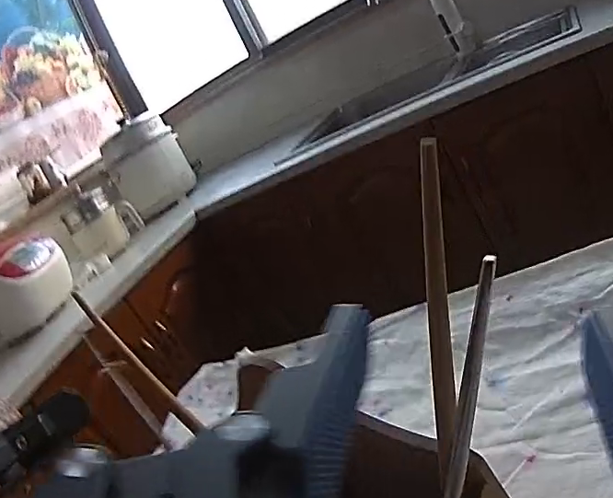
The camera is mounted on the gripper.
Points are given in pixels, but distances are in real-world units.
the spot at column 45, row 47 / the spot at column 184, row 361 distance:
1.5 metres
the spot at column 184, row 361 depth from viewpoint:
1.4 metres
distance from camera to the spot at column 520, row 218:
1.2 metres
